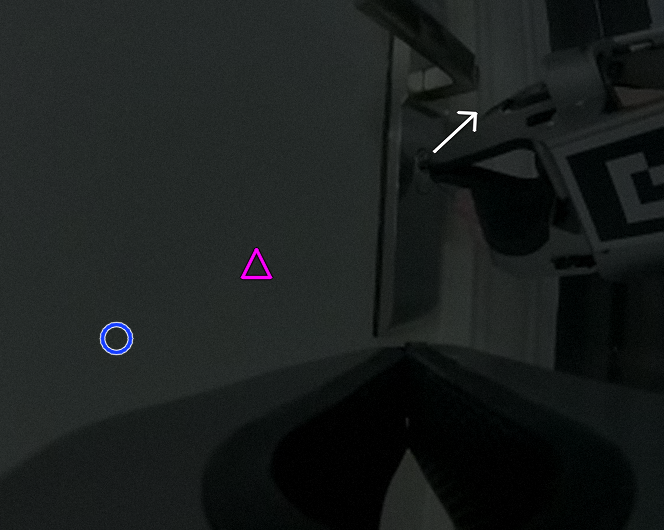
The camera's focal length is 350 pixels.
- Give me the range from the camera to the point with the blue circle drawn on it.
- 15.7cm
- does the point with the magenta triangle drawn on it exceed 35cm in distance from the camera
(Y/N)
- N
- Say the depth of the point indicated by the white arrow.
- 28.0cm
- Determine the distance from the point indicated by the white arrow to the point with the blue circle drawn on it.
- 30.7cm
